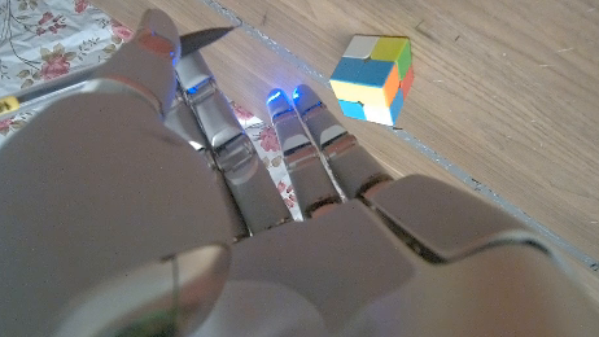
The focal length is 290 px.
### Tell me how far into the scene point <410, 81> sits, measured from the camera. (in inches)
~10.5 inches.

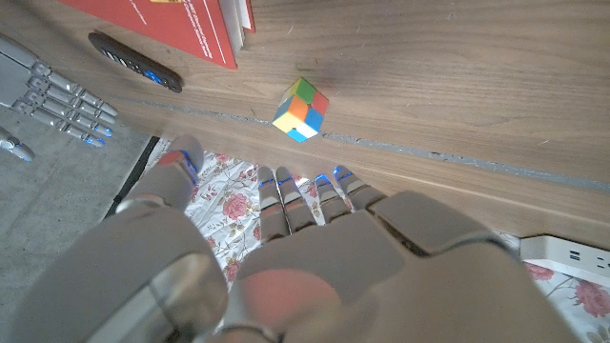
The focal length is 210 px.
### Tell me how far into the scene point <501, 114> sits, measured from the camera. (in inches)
~8.3 inches.

